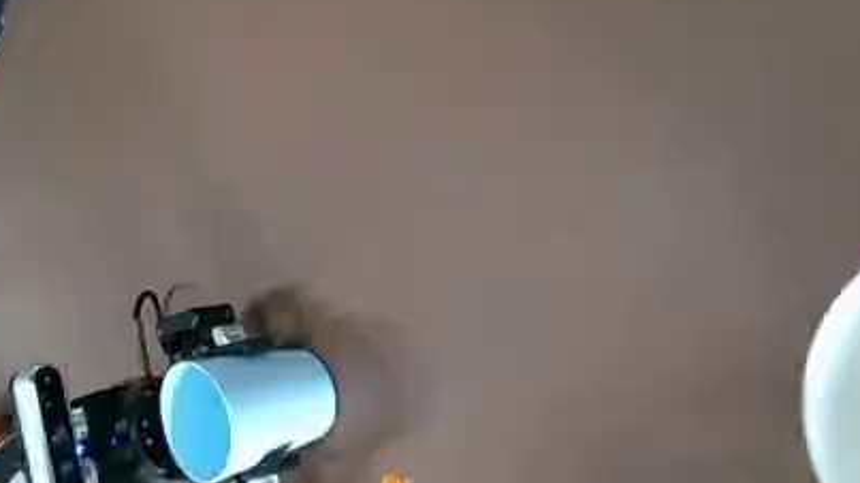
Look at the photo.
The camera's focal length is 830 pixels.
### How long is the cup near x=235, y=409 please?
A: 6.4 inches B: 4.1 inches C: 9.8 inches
B

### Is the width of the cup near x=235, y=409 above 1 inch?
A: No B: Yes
B

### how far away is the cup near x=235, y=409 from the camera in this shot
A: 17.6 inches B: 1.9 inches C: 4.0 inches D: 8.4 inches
A

